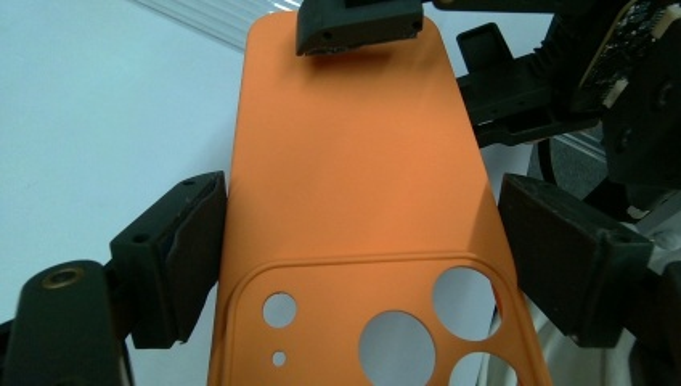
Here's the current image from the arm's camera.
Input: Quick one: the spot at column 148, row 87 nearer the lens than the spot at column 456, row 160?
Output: no
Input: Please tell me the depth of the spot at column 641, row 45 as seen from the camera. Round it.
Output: 11 centimetres
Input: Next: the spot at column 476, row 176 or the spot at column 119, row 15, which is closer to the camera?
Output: the spot at column 476, row 176
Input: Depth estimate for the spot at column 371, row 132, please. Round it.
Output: 10 centimetres
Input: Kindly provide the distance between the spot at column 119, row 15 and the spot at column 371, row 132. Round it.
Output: 26 centimetres
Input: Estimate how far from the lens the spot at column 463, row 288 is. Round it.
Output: 20 centimetres
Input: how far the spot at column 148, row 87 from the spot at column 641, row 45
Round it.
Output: 25 centimetres
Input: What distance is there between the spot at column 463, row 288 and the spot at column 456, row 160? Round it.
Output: 13 centimetres
